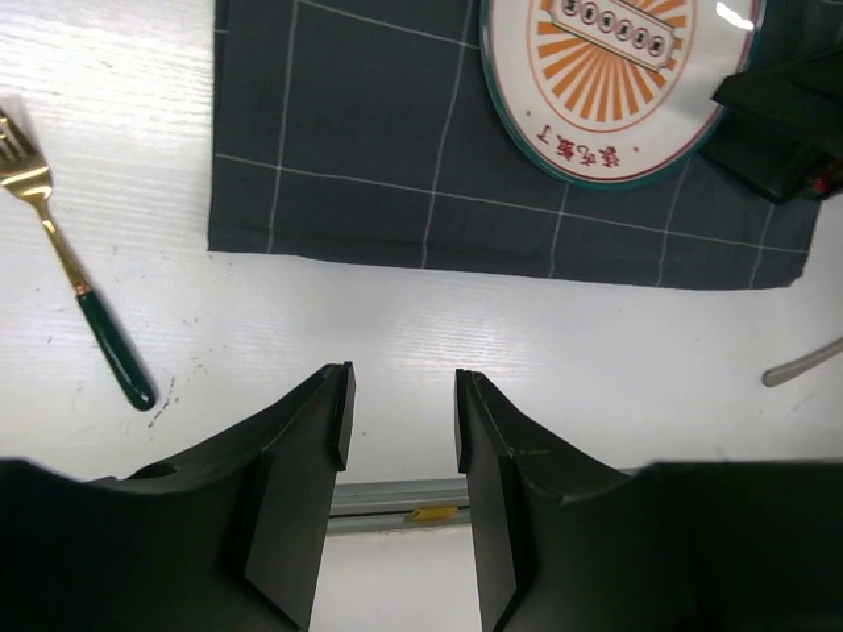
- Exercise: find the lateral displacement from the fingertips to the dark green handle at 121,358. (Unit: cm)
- Probably 17.7 cm left.
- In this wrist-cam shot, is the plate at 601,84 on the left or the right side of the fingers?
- Right, as far as I can tell.
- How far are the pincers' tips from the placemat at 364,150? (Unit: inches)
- About 8.1 in.
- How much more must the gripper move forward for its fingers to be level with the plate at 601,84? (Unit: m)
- Still 0.256 m.
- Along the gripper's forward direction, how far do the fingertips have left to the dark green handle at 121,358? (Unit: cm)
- The dark green handle at 121,358: 9.7 cm.
